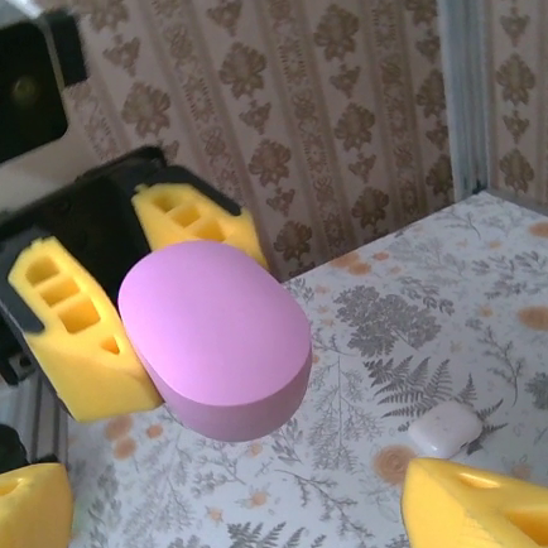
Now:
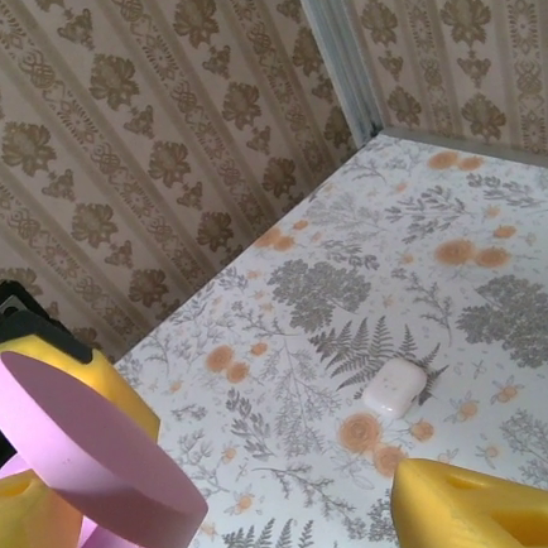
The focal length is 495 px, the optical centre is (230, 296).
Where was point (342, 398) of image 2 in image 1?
[386, 426]
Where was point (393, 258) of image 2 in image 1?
[471, 308]
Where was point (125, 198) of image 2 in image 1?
[219, 184]
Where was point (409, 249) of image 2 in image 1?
[490, 304]
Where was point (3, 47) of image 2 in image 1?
[155, 12]
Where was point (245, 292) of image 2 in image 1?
[309, 304]
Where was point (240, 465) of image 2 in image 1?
[263, 462]
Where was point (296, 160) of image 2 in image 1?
[391, 196]
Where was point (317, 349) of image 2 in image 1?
[370, 373]
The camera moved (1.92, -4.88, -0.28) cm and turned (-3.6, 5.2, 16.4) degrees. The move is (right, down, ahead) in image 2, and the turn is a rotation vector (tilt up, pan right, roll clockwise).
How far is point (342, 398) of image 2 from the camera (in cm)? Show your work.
Match in image 1: (386, 426)
Lens distortion: small
With the camera's turn undone = (386, 426) rotated by (3.6, -5.2, -16.4) degrees = (362, 350)
Parallax in y = 350 - 398 = -48 px
Pixels from centre = 350 - 296 = 54 px
Depth = (focal length × move down - pixels from centre × move ahead) / parallax = (495 × (-4.88) - 54 × (-0.28)) / (-48) = (-2415.6 - (-15.12)) / (-48) = -2400.48 / (-48) = 50.0 cm
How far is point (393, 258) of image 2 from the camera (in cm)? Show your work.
Match in image 1: (471, 308)
Lens distortion: small
With the camera's turn undone = (471, 308) rotated by (3.6, -5.2, -16.4) degrees = (409, 217)
Parallax in y = 217 - 258 = -41 px
Pixels from centre = 217 - 296 = -79 px
Depth = (focal length × move down - pixels from centre × move ahead) / parallax = (495 × (-4.88) - (-79) × (-0.28)) / (-41) = (-2415.6 - 22.12) / (-41) = -2437.72 / (-41) = 59.5 cm
